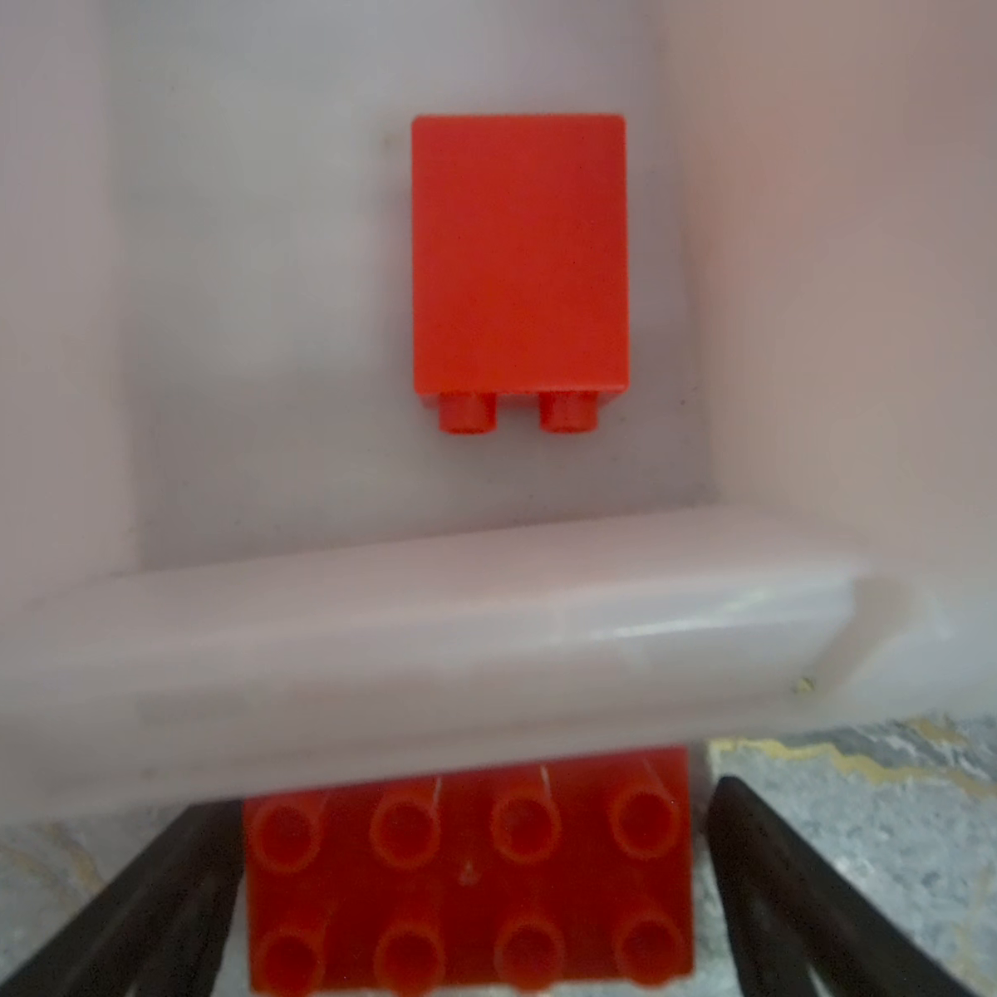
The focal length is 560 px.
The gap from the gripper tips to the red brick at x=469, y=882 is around 1.6 centimeters.
